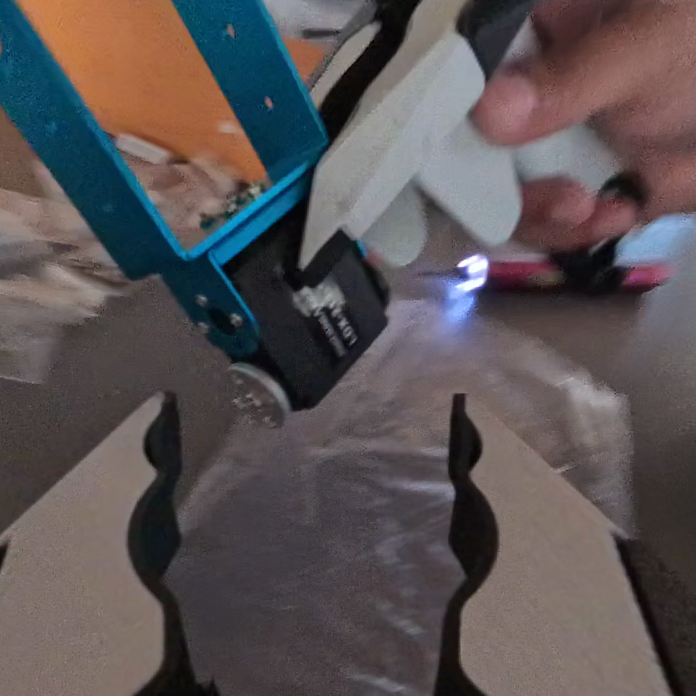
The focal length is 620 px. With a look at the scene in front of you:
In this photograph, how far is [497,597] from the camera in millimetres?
78

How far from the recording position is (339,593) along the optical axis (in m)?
0.20

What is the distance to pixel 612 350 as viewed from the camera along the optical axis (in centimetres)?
38.8

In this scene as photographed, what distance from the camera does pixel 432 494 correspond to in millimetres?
252

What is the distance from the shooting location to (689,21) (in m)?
0.20

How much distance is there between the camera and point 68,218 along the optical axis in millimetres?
333

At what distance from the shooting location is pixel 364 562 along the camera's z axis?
0.22m

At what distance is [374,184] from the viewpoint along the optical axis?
6.12 inches

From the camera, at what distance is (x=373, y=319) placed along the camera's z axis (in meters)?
0.17
